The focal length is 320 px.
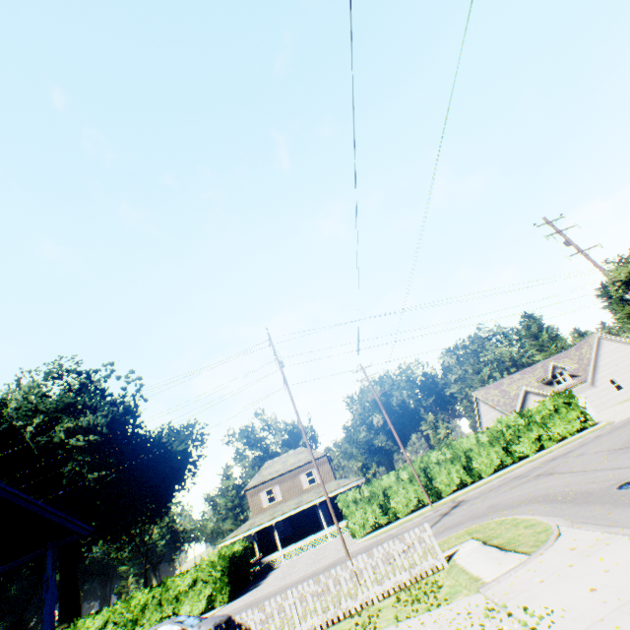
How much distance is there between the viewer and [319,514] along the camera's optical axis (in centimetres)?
3544

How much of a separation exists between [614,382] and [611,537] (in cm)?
5244

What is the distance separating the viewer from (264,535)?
34812 millimetres

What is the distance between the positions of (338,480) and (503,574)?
31.1 meters

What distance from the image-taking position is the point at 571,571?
21.6 ft

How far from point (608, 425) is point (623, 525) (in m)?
21.1

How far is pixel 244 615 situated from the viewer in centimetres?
1004

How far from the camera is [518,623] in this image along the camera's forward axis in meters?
5.80

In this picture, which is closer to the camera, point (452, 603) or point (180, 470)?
point (452, 603)

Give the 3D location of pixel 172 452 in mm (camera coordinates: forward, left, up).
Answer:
(51750, 23368, -22560)

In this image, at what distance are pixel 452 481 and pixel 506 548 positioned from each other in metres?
17.7

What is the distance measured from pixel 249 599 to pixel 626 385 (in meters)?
44.9

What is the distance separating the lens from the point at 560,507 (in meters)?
10.9

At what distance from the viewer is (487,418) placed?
139 feet

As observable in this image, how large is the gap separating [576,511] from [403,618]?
646 cm

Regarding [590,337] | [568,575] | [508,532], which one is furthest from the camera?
[590,337]

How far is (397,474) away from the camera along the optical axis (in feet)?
84.3

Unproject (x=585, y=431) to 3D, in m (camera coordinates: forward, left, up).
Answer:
(24.95, -21.41, -9.24)

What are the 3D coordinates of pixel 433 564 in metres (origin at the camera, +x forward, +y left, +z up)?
(10.23, -3.85, -8.11)

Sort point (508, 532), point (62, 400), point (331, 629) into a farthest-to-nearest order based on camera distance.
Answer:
point (62, 400)
point (508, 532)
point (331, 629)

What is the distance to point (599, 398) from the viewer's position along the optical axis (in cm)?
3628

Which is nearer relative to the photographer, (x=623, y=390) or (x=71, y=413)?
(x=623, y=390)

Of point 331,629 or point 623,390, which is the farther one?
point 623,390
